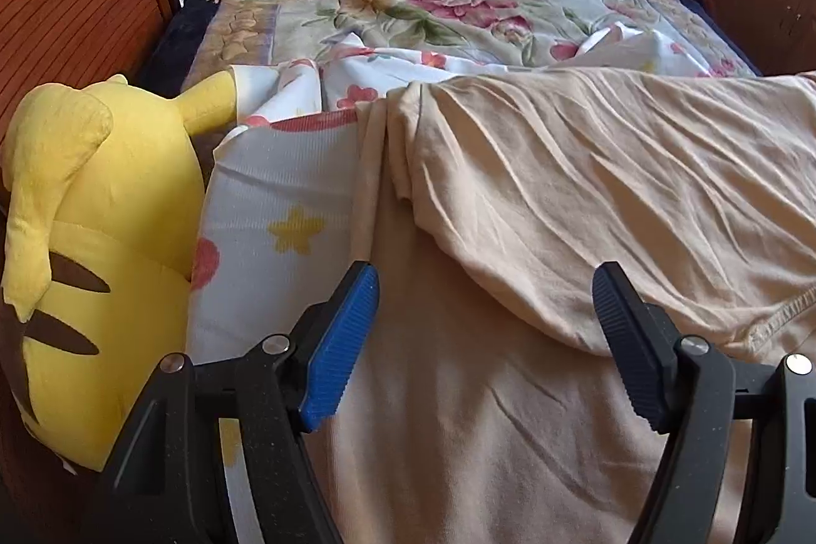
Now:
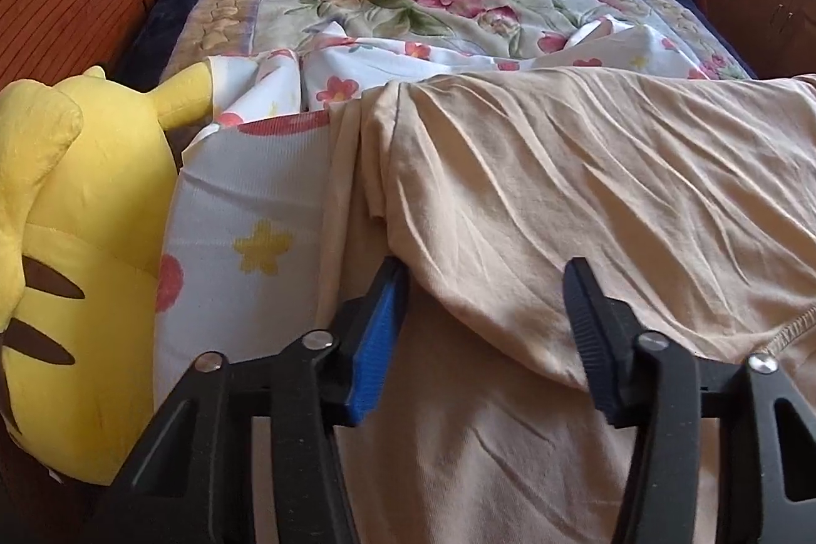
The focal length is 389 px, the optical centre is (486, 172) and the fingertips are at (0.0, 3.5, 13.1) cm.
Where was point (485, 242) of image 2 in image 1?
[502, 220]
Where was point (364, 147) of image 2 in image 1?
[391, 138]
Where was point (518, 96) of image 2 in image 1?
[529, 94]
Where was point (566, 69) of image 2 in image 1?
[574, 69]
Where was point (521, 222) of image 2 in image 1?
[534, 204]
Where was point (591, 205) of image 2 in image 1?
[597, 190]
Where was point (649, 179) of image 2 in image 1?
[651, 166]
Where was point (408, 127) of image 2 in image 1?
[430, 119]
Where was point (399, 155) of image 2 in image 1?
[423, 143]
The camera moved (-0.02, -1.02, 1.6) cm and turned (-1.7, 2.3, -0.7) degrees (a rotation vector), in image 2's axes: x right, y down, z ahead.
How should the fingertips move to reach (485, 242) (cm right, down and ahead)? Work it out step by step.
Same point in image 1: (502, 220)
Lens distortion: small
Without the rotation = (502, 220) rotated by (1.7, -2.3, 0.7) degrees = (486, 208)
Parallax in y = 208 − 242 = -34 px
Pixels from centre = 208 − 172 = 36 px
Depth = (focal length × move down − pixels from centre × move ahead) ÷ parallax = (389 × (-1.02) − 36 × 1.6) ÷ (-34) = (-396.78 − 57.6) ÷ (-34) = -454.38 ÷ (-34) = 13.4 cm
Right of the camera = (x − centre x) × depth ÷ focal length = (485 − 486) × 13.4 ÷ 389 = 0.0 cm
Down from the camera = (y − centre y) × depth ÷ focal length = (242 − 172) × 13.4 ÷ 389 = 2.4 cm
From the fingertips = (right, down, depth) − fingertips = (0.0, 2.4, 13.4) − (0.0, 3.5, 13.1) = (0.0, -1.1, 0.3) cm
Between the fingers? maybe
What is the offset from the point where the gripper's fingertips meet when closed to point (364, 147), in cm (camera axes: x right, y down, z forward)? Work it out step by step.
Same point in image 1: (391, 138)
Lens distortion: small
Without the rotation = (391, 138) rotated by (1.7, -2.3, 0.7) degrees = (374, 125)
Parallax in y = 125 − 147 = -22 px
Pixels from centre = 125 − 172 = -47 px
Depth = (focal length × move down − pixels from centre × move ahead) ÷ parallax = (389 × (-1.02) − (-47) × 1.6) ÷ (-22) = (-396.78 − (-75.2)) ÷ (-22) = -321.58 ÷ (-22) = 14.6 cm
Right of the camera = (x − centre x) × depth ÷ focal length = (364 − 486) × 14.6 ÷ 389 = -4.6 cm
Down from the camera = (y − centre y) × depth ÷ focal length = (147 − 172) × 14.6 ÷ 389 = -0.9 cm
From the fingertips = (right, down, depth) − fingertips = (-4.6, -0.9, 14.6) − (0.0, 3.5, 13.1) = (-4.6, -4.4, 1.5) cm
Between the fingers? no
